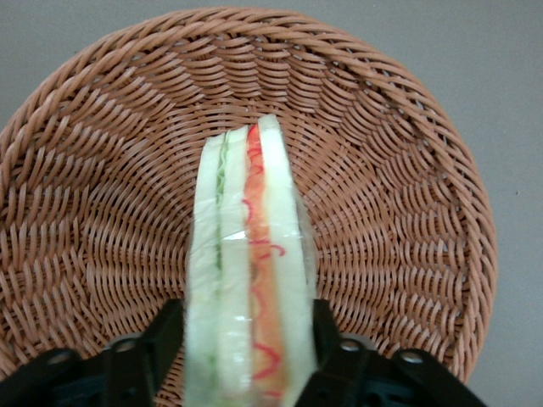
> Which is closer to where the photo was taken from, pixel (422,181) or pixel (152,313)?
pixel (422,181)
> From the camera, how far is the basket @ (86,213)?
222 mm
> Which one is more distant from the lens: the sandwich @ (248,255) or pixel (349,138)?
pixel (349,138)
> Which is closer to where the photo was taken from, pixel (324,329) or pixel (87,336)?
pixel (324,329)
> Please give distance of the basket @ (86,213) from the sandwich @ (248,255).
145 mm
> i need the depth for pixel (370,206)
220 mm
